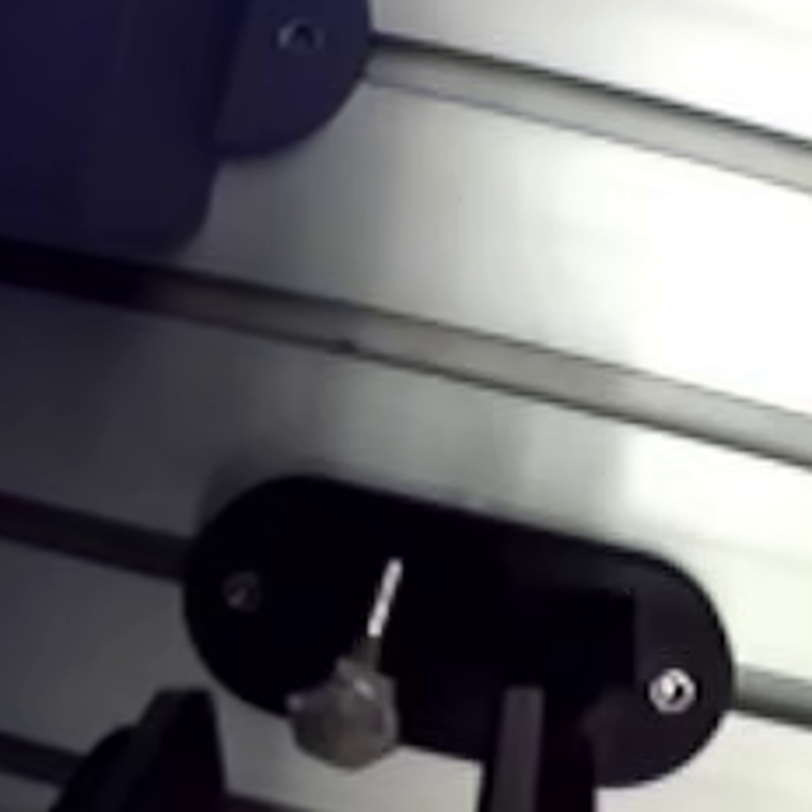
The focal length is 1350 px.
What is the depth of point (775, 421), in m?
0.254
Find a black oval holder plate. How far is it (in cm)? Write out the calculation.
Location: (544, 607)
Edges: (186, 569), (731, 697)
Apparent size = √((731 − 186)² + (697 − 569)²) = 560 px
Actual size ≈ 10.4 cm
Depth = focal length × actual size / apparent size = 1350 × 10.4 / 560 = 25.1 cm
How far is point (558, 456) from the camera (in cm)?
24.8
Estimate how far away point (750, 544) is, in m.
0.254
